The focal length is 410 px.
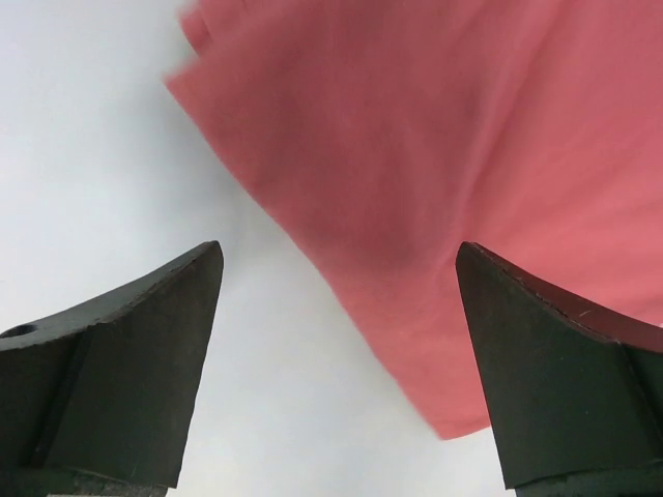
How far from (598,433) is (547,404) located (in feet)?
0.053

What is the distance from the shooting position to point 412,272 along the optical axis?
0.194 meters

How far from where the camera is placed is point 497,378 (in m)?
0.108

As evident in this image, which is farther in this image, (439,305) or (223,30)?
(439,305)

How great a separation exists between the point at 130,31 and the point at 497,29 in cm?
14.9

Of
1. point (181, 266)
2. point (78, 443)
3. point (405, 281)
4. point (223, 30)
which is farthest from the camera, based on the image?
point (405, 281)

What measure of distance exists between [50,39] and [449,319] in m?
0.210

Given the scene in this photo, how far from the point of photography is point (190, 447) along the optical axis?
221 mm

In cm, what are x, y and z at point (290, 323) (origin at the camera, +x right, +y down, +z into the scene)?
(-2.1, 4.2, 21.3)

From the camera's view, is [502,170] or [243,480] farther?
[243,480]

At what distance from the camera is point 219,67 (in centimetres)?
15.7

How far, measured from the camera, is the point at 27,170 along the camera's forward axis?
171 millimetres

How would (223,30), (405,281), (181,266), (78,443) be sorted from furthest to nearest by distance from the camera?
(405,281) → (223,30) → (181,266) → (78,443)

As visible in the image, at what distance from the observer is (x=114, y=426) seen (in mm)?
78

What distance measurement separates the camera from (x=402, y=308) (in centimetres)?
20.3

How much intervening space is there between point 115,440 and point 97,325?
24mm

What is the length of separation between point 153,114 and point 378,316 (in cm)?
13.8

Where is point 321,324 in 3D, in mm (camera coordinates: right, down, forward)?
(-5, 44, 216)

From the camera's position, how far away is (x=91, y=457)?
0.071 m

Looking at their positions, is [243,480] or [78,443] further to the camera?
[243,480]

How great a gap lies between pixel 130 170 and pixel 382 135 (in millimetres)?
110

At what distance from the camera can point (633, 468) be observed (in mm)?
60

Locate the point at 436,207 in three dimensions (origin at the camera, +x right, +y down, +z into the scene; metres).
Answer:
(0.047, -0.015, 0.185)
